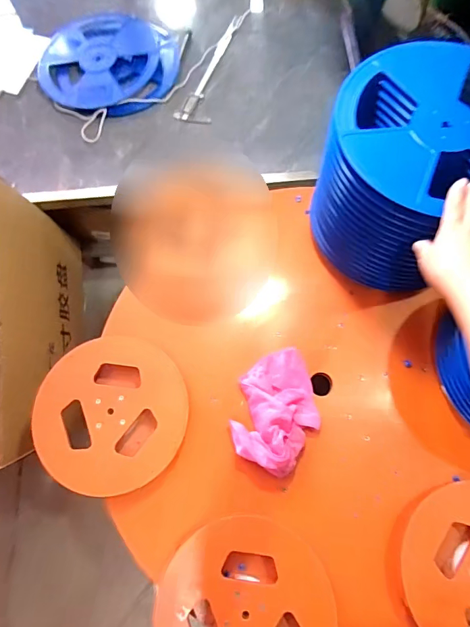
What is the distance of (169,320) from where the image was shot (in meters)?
0.813

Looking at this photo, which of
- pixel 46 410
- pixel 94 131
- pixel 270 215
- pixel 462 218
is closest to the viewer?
pixel 462 218

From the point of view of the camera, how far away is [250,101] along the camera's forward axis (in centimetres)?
104.5

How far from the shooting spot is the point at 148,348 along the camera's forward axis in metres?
0.785

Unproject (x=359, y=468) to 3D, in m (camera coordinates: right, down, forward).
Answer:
(0.221, 0.275, 0.737)

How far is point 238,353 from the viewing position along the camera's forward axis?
801mm

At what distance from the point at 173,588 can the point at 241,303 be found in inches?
19.71

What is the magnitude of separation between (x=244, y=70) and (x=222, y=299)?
0.649 meters

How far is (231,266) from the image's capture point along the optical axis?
845mm

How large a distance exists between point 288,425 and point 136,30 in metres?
1.039

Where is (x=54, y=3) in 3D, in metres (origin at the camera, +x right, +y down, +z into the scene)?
(-0.495, -0.850, 1.136)

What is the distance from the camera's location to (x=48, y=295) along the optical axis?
3.174ft

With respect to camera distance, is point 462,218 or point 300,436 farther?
point 300,436

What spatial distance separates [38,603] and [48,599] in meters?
0.026

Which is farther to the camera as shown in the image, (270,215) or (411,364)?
(270,215)

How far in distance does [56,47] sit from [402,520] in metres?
1.319

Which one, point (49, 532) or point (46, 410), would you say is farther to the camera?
point (49, 532)

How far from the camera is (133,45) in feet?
3.451

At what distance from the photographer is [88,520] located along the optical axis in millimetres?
1256

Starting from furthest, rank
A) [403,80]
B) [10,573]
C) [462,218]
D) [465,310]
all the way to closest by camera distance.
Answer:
[10,573], [403,80], [462,218], [465,310]

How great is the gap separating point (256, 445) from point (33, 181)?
782 mm

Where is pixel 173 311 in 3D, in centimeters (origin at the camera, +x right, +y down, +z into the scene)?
(-12.1, -0.5, 82.3)

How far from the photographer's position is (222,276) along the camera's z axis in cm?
84.2
